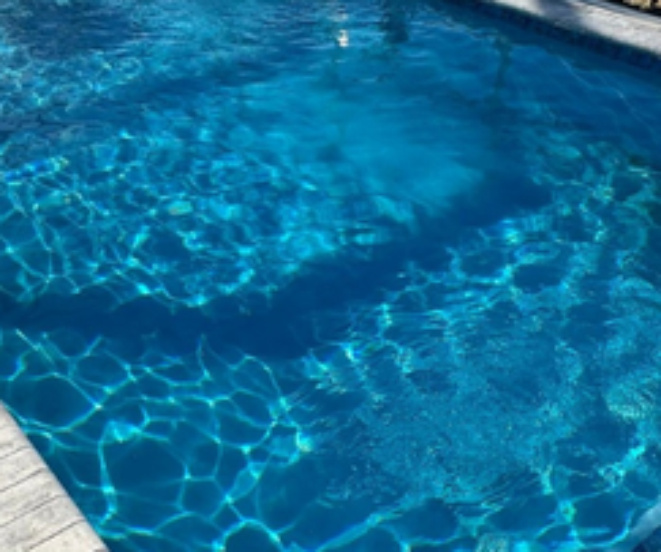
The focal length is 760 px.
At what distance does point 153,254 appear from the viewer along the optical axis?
17.6 ft

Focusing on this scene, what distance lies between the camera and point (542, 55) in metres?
8.05

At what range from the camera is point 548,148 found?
6626mm

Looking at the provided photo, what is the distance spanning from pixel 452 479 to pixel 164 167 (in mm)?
3763

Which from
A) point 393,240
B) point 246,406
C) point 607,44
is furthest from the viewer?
point 607,44

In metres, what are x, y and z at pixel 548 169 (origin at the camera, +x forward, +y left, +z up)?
(6.32, -1.82, 0.86)

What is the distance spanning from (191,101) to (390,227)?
2605 mm

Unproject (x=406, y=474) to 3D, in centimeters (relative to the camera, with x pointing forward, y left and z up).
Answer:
(371, -39, -100)

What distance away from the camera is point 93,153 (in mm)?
6448

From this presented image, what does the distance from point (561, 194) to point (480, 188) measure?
25.3 inches

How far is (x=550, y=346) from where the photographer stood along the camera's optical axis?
447 centimetres

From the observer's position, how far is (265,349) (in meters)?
4.56

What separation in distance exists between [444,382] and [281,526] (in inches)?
50.4

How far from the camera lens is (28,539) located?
2802 millimetres

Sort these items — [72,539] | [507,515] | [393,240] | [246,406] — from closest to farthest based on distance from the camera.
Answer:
[72,539], [507,515], [246,406], [393,240]

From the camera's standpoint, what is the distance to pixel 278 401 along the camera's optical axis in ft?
13.8

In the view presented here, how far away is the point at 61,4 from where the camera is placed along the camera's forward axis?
9282mm

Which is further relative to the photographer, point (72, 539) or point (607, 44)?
point (607, 44)

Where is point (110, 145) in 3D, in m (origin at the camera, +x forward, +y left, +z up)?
(6.56, 1.77, 1.03)

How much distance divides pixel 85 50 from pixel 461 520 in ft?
21.4

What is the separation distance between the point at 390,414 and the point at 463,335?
82 centimetres

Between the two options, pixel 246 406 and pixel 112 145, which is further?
pixel 112 145
